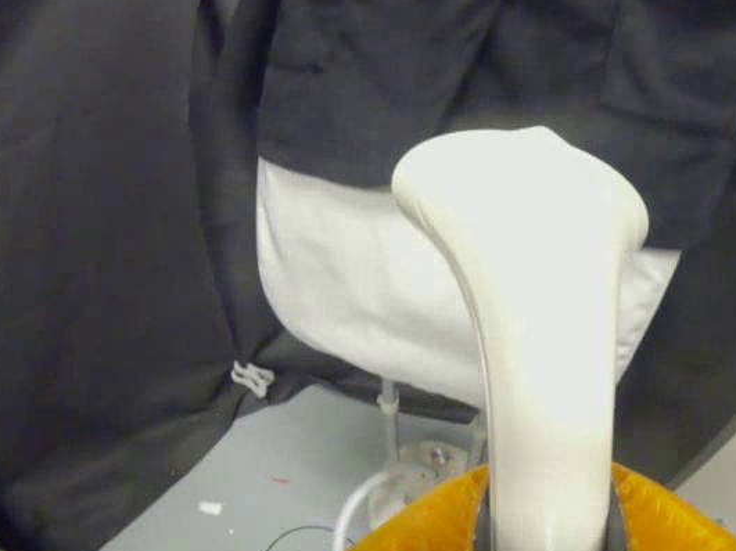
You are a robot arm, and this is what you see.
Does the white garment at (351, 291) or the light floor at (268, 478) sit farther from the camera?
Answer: the light floor
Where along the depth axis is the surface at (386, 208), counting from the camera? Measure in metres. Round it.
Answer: 0.31 m
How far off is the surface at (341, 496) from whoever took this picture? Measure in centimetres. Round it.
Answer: 102 cm
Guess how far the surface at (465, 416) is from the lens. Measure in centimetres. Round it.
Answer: 114 cm
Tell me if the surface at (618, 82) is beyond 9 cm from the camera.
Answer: yes
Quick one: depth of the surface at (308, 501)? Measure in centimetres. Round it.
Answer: 100 cm
